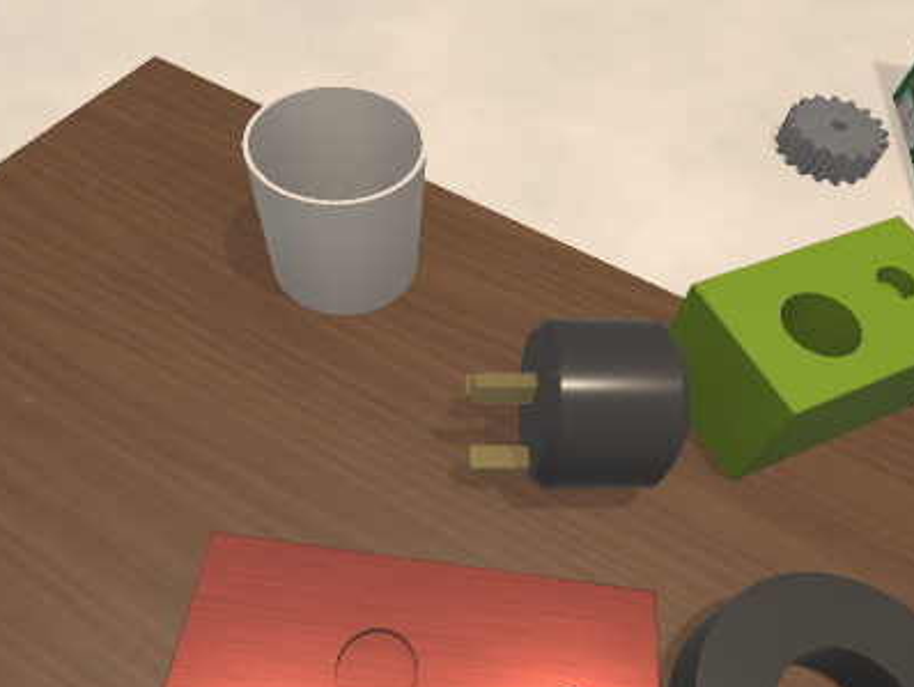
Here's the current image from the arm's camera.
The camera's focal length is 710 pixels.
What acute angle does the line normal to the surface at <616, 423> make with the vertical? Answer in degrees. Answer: 46°
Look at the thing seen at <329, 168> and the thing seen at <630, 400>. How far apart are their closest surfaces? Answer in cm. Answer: 4 cm
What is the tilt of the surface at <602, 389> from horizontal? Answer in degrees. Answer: 23°
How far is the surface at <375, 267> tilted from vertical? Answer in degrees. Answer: 2°
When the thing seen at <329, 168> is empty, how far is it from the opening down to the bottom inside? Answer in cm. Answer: 4 cm
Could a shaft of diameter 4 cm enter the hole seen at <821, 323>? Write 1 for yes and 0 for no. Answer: 0
